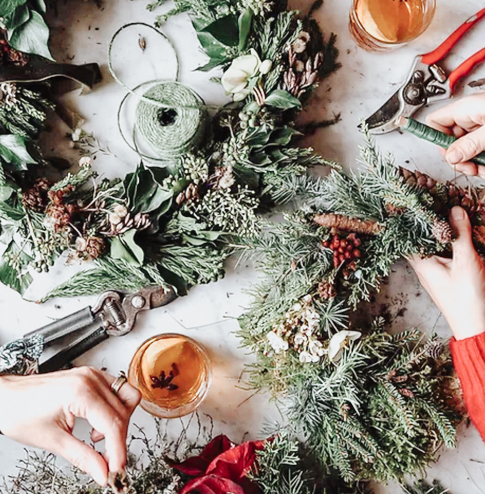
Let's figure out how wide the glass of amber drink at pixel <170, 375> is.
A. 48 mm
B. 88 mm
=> B.
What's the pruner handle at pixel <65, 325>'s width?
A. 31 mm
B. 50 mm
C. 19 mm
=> C.
